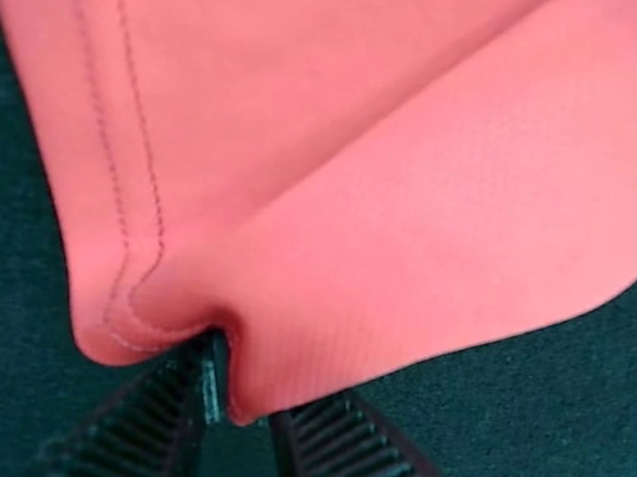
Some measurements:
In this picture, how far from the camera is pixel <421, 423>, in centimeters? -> 18.2 cm
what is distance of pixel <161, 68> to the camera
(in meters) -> 0.112 m
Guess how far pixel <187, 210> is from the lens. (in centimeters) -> 12.5 cm
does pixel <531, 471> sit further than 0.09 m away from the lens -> Yes
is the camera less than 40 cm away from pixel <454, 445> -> Yes
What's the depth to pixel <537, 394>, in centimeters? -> 18.2 cm
